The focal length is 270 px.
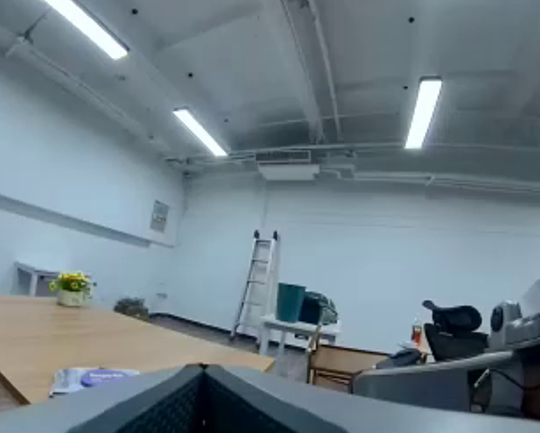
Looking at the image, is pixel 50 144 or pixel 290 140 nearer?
pixel 50 144

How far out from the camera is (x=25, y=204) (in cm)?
229.4

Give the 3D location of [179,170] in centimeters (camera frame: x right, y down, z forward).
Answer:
(-179.9, -95.4, 511.7)

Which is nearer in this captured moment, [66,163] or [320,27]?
[320,27]

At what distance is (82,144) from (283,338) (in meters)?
3.525

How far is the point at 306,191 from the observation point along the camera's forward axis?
4.736 meters

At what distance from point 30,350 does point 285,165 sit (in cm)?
402.0

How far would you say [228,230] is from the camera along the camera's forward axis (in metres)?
4.854

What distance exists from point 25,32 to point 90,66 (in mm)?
1028

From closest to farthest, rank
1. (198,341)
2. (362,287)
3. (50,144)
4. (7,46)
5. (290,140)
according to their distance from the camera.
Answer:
1. (198,341)
2. (7,46)
3. (50,144)
4. (362,287)
5. (290,140)

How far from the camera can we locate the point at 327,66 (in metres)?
2.816

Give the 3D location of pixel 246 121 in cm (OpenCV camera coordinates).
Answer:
(-33.6, -150.4, 410.7)

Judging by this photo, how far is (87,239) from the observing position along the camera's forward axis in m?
3.184

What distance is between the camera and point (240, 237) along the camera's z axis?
4.746 m

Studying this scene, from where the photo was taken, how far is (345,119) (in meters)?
4.050

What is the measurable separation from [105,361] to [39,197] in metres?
3.060

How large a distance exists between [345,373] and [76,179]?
3.657 m

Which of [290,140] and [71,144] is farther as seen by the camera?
[290,140]

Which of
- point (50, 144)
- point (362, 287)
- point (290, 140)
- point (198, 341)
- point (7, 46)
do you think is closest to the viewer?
point (198, 341)

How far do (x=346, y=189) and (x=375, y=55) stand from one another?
2.202m

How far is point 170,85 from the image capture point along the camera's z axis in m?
2.875

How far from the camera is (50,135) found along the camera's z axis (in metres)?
2.513

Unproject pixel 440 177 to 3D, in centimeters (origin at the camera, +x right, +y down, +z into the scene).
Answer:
(247.1, -56.9, 372.7)
